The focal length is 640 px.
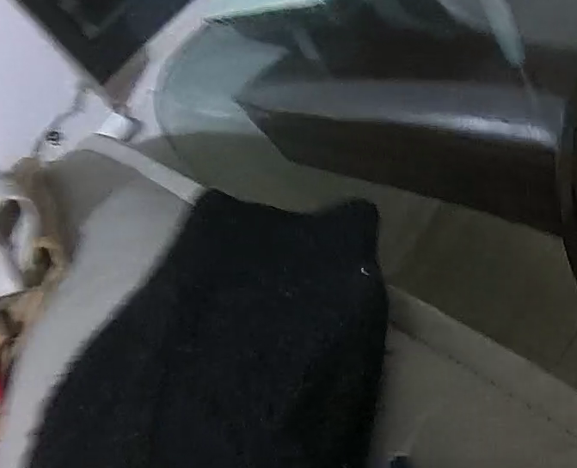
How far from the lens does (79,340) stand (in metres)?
0.265

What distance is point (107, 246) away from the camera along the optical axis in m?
0.294

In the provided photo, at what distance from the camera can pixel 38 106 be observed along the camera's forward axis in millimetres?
497

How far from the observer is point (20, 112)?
491mm

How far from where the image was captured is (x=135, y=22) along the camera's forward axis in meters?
0.579

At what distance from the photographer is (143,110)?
57.6cm

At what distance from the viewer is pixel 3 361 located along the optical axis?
0.933 feet
